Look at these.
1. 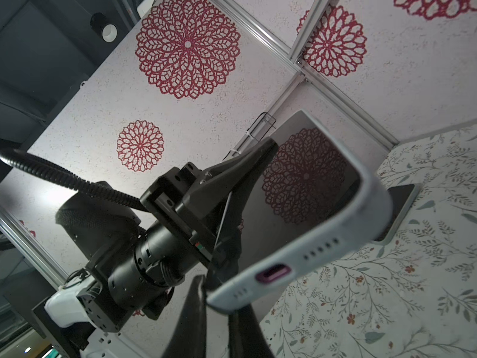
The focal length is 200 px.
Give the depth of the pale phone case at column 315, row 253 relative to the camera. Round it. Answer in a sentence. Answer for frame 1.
The pale phone case at column 315, row 253 sits about 6 centimeters away.
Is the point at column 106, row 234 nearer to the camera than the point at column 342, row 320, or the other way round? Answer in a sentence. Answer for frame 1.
It looks like the point at column 106, row 234 is nearer.
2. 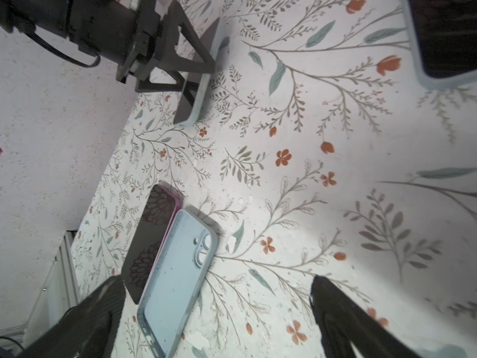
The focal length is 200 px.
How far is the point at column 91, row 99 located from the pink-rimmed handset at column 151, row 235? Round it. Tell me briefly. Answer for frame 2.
Just about 37 centimeters.
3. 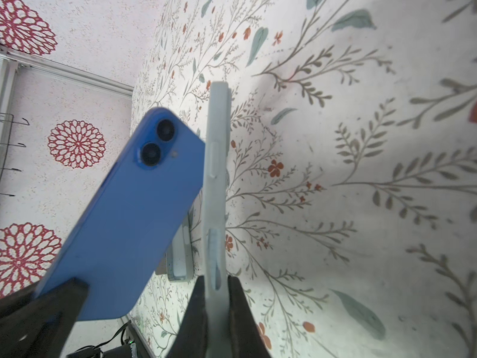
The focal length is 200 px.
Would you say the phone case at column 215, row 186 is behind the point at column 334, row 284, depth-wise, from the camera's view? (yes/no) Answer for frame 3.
no
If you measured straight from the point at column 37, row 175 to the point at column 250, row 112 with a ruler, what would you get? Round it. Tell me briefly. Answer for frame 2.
Just about 50 centimeters.
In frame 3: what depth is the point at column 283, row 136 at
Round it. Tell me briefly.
Roughly 16 centimeters from the viewpoint.
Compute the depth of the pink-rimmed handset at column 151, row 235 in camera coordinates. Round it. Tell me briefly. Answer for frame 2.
Close to 27 centimeters.
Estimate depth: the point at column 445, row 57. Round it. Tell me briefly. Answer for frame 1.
Around 45 centimeters.
